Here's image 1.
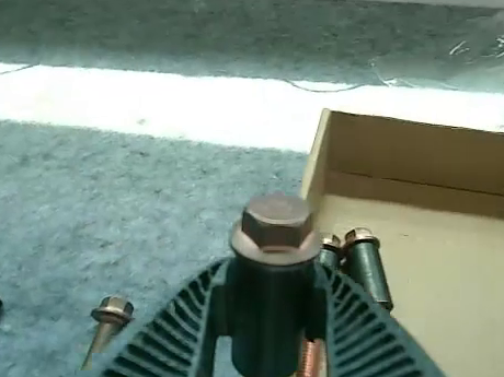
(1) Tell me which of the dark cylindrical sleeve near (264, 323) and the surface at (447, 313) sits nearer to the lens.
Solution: The dark cylindrical sleeve near (264, 323).
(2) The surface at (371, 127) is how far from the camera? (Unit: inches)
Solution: About 11 inches.
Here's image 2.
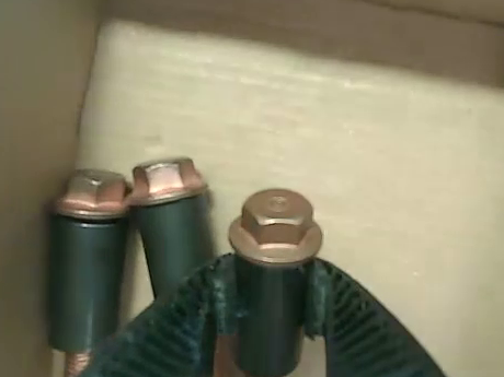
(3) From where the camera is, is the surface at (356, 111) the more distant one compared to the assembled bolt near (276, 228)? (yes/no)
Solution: Yes.
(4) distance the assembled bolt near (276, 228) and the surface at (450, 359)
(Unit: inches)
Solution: About 3 inches.
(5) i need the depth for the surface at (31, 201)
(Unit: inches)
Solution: About 5 inches.
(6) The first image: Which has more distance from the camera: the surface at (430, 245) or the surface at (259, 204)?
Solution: The surface at (430, 245).
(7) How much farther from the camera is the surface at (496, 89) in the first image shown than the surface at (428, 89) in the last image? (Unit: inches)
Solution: 8 inches.
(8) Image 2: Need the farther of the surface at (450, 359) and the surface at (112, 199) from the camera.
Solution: The surface at (450, 359).
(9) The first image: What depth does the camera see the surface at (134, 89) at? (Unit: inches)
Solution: About 15 inches.
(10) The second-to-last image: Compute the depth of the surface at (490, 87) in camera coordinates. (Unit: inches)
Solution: About 13 inches.
